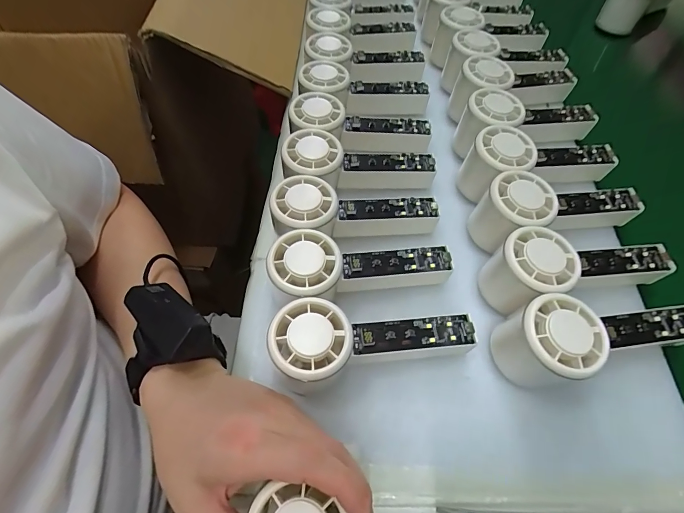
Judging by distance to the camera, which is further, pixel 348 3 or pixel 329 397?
pixel 348 3

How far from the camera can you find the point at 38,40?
1.371 feet

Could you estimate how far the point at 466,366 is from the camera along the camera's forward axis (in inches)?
11.69

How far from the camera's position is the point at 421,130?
397 mm

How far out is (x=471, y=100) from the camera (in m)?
0.38

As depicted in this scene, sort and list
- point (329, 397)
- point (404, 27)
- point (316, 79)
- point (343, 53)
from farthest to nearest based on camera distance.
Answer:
1. point (404, 27)
2. point (343, 53)
3. point (316, 79)
4. point (329, 397)

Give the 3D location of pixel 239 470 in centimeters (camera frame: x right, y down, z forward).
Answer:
(-5.5, 11.5, 20.1)

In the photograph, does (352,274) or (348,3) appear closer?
(352,274)

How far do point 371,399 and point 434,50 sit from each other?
1.460 ft

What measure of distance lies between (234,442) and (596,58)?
29.18 inches

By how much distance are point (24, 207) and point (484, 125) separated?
0.37 metres

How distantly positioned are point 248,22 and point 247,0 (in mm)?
34

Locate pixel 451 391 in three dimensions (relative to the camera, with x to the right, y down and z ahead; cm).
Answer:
(8.5, 10.4, 29.0)

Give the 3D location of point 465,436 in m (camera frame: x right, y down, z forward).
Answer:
(0.092, 0.134, 0.280)

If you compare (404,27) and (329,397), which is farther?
(404,27)

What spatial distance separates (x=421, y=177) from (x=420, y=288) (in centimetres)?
11.8

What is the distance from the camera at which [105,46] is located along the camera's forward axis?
40.6 centimetres

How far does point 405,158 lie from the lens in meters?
0.37

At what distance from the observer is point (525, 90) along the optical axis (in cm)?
42.6

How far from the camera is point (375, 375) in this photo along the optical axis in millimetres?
289

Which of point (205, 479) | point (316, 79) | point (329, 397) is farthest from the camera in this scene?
point (316, 79)

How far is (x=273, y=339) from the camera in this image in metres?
0.25

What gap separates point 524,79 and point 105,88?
475 mm
